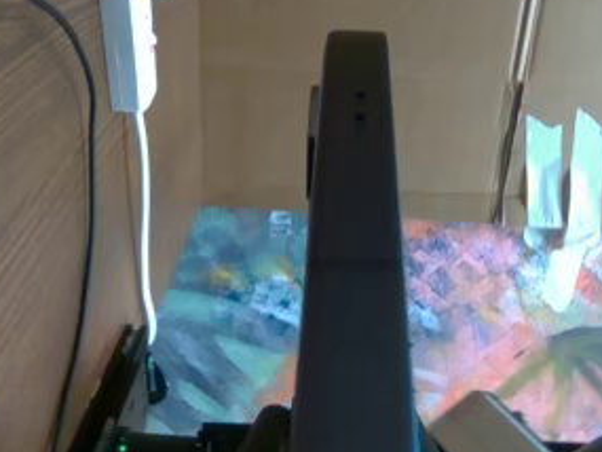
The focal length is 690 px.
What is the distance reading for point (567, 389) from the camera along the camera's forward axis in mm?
1232

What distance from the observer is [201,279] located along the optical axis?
1.132 metres

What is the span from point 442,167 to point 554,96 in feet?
0.616

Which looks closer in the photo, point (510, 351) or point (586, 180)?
point (586, 180)

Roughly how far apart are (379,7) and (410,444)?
90.5cm

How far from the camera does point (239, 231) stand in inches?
42.72

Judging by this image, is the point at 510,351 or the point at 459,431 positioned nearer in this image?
the point at 459,431

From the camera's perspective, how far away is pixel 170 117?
0.779 meters

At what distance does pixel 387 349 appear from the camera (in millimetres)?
78

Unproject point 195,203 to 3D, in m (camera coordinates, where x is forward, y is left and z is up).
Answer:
(0.985, 0.150, 0.033)

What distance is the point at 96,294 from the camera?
0.550m

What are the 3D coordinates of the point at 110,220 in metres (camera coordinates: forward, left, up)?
(0.575, 0.158, 0.005)

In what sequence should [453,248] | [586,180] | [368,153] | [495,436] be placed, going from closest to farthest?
[368,153] → [495,436] → [586,180] → [453,248]

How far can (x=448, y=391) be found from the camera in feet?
4.075

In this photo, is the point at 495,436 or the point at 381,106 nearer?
the point at 381,106

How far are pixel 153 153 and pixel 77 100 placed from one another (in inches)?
9.45

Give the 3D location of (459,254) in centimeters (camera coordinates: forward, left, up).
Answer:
(110.3, -25.5, -4.5)

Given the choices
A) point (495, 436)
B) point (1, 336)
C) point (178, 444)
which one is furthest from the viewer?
point (178, 444)

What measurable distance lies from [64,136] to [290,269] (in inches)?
26.98

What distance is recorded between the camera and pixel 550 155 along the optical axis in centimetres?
100.6

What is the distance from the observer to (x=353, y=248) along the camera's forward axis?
0.088 meters

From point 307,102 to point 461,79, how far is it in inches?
8.66

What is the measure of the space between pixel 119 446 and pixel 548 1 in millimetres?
766
